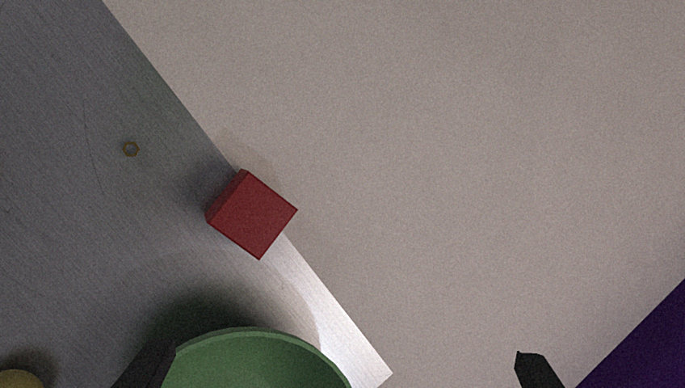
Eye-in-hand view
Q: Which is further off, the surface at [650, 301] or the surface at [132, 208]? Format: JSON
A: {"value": "surface at [650, 301]"}
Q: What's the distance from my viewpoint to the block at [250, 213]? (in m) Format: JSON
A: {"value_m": 0.334}
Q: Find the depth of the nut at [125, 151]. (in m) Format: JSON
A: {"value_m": 0.343}
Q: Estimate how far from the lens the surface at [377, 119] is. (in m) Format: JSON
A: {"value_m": 0.399}
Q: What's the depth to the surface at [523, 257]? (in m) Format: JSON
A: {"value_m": 0.448}
